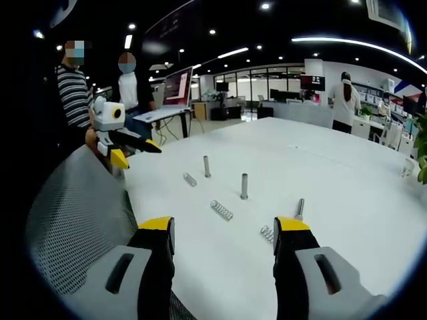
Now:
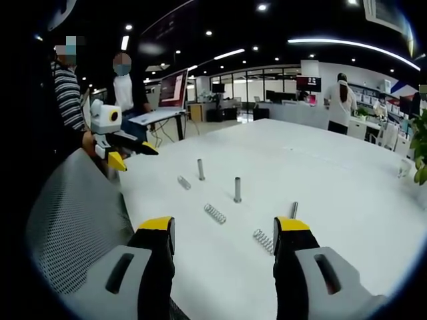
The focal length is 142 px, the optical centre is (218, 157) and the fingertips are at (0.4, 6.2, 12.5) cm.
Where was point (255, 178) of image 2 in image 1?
[260, 175]
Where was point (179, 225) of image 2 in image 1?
[181, 223]
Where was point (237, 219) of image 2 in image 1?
[244, 215]
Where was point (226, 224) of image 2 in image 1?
[232, 221]
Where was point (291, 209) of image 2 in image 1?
[297, 205]
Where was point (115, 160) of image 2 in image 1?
[117, 157]
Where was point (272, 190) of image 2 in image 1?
[278, 187]
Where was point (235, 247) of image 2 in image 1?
[241, 244]
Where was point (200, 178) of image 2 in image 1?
[206, 175]
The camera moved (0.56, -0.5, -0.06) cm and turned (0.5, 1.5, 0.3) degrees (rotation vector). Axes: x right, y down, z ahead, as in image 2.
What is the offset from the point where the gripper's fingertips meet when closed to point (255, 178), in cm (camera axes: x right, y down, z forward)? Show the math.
In image 1: (260, 175)
Lens distortion: small
Without the rotation = (260, 175) rotated by (-0.5, -1.5, -0.3) degrees = (256, 176)
Disparity in y = 176 − 178 = -2 px, too small to triangulate
Depth ≈ 37.7 cm
Right of the camera ≈ 10.0 cm
Down from the camera ≈ 5.8 cm
Offset = (right, down, depth) − fingertips = (10.0, 5.8, 37.7) − (0.4, 6.2, 12.5) = (9.6, -0.4, 25.2) cm
If I closed now, would that point be between the fingertips? no
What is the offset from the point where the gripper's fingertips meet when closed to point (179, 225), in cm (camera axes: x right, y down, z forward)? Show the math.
In image 1: (181, 223)
Lens distortion: too large to triangulate
Depth ≈ 24.1 cm
Right of the camera ≈ -7.5 cm
Down from the camera ≈ 12.9 cm
Offset = (right, down, depth) − fingertips = (-7.5, 12.9, 24.1) − (0.4, 6.2, 12.5) = (-7.9, 6.7, 11.6) cm
If I closed now, would that point be between the fingertips? no
